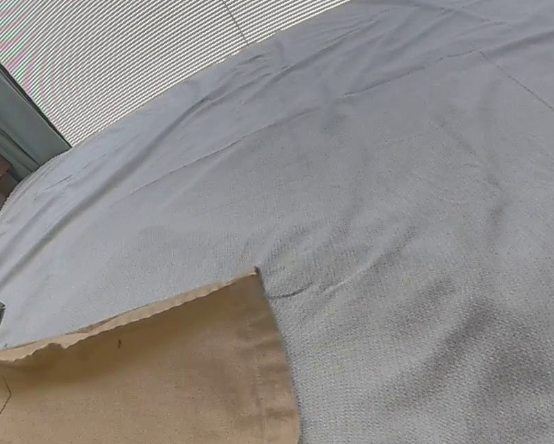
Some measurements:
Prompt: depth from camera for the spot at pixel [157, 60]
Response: 114.7 centimeters

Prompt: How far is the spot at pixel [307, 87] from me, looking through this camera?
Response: 58.6 centimeters

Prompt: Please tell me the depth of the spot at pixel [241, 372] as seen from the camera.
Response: 22.5 centimeters

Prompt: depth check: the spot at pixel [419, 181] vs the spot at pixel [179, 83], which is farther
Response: The spot at pixel [179, 83]

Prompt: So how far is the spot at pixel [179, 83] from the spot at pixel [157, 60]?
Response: 16.2 centimeters

